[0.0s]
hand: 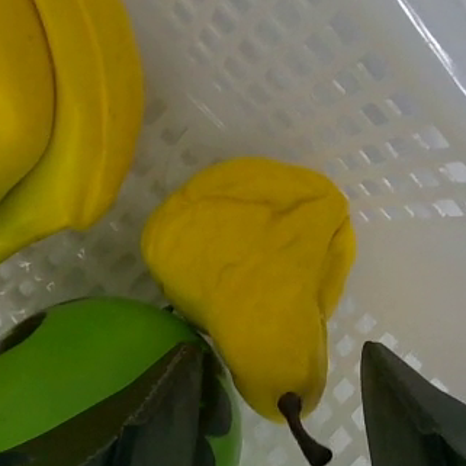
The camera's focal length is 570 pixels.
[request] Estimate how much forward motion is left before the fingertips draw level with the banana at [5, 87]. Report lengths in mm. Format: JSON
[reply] {"result_mm": 33}
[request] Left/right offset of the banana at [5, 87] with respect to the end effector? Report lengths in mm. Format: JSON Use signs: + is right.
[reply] {"right_mm": -61}
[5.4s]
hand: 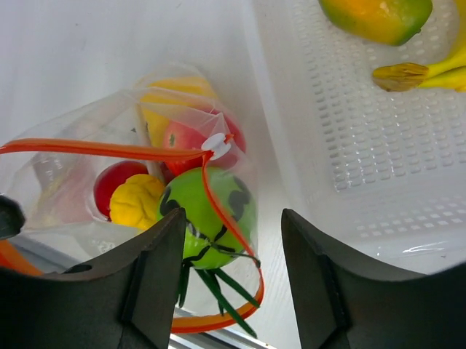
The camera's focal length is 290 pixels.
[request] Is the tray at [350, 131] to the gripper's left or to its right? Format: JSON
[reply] {"result": "right"}
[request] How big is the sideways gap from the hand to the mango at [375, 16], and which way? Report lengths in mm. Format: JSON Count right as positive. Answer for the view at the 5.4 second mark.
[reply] {"right_mm": 131}
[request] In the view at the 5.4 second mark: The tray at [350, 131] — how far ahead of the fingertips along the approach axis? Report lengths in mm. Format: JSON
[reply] {"result_mm": 168}
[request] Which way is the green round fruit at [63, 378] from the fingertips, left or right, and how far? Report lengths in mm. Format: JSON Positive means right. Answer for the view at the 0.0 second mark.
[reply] {"right_mm": -54}
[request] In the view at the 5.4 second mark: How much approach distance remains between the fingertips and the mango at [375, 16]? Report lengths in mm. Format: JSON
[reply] {"result_mm": 198}
